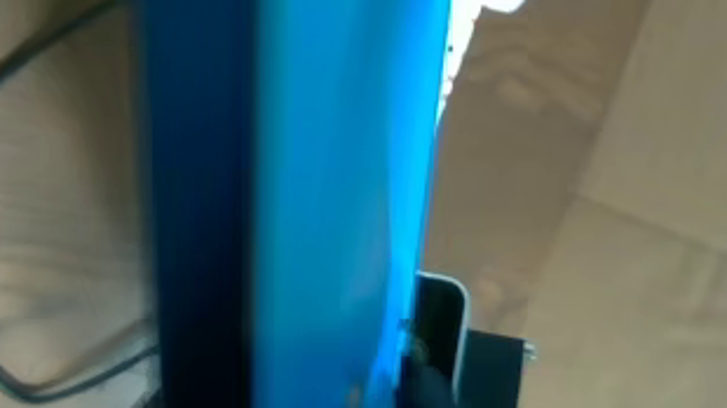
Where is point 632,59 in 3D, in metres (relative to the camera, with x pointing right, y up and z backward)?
(0.294, 0.160, -0.852)

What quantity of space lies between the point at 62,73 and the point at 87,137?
34mm

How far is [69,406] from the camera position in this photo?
1.279 ft

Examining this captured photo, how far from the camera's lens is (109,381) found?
40.6 cm

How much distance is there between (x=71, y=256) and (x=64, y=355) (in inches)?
2.18

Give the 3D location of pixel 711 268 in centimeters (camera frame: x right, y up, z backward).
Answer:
(34.4, -6.3, -79.0)

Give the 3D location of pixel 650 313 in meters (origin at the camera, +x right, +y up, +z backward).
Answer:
(0.294, -0.111, -0.821)

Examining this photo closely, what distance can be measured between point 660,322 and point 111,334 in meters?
0.607

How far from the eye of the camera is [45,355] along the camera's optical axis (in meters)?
0.364

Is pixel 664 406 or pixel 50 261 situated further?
pixel 664 406

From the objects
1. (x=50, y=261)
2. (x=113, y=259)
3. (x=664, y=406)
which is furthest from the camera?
(x=664, y=406)

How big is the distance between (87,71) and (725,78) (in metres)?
0.685

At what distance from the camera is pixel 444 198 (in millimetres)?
630

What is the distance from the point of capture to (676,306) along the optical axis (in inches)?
31.75

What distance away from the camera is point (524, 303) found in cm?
87.6

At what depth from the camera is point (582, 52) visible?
75.2 centimetres

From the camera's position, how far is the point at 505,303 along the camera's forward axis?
2.725 ft

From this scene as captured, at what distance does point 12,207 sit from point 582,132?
0.640 m

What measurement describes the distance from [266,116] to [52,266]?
31.9 cm

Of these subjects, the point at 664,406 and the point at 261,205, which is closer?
the point at 261,205

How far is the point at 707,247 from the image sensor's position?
794 millimetres

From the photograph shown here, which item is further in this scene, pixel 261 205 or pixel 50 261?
pixel 50 261

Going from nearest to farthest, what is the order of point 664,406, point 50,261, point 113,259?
point 50,261 < point 113,259 < point 664,406
